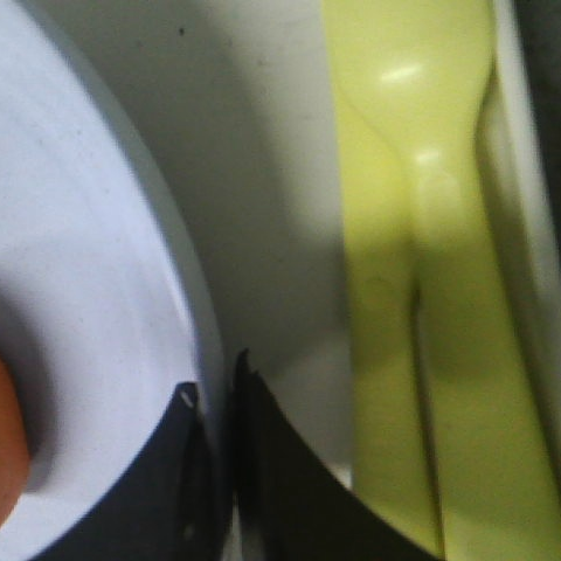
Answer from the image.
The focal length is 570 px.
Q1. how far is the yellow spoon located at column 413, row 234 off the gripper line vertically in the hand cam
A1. A correction of 0.040 m up.

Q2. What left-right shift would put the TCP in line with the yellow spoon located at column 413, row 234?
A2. It's 0.033 m right.

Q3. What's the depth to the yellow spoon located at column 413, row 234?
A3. I'd say 0.104 m.

